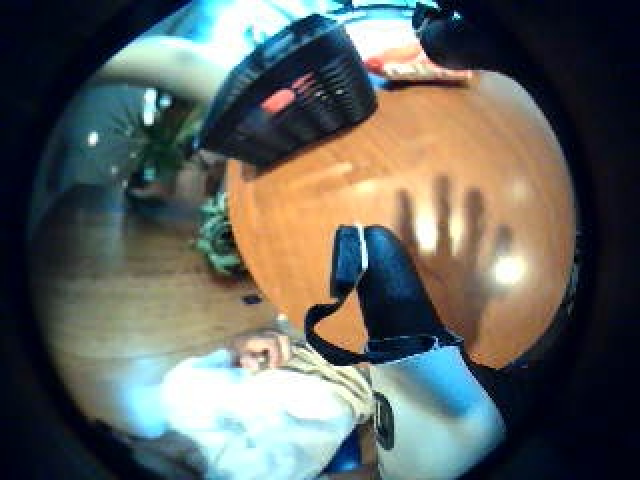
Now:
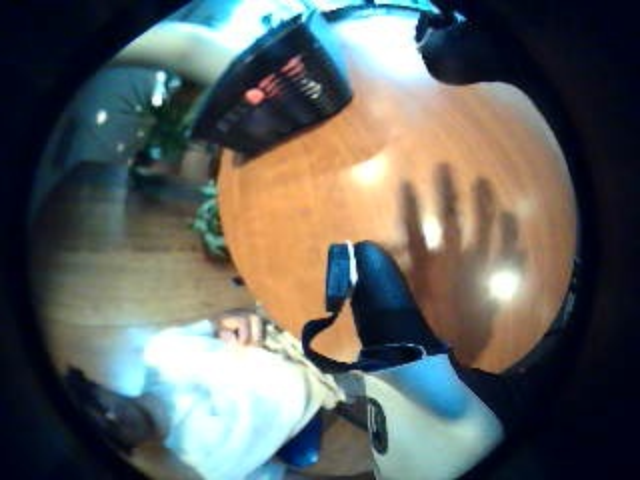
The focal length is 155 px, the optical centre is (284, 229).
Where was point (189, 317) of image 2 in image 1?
[202, 342]
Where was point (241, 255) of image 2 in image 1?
[265, 276]
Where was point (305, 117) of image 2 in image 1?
[328, 125]
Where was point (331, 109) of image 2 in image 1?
[357, 116]
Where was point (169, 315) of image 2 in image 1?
[180, 342]
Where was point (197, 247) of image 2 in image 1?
[201, 268]
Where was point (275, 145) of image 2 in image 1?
[292, 156]
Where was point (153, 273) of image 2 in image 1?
[158, 298]
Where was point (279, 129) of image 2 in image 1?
[299, 137]
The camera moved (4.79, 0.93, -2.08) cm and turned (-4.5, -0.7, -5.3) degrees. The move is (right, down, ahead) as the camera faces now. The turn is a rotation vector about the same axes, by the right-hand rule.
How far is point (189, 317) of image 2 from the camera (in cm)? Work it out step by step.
In image 1: (202, 342)
Lens distortion: too large to triangulate
Depth by eye ~ 58.1 cm
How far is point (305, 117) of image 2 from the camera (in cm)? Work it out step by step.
In image 1: (328, 125)
Lens distortion: too large to triangulate
Depth by eye ~ 19.2 cm
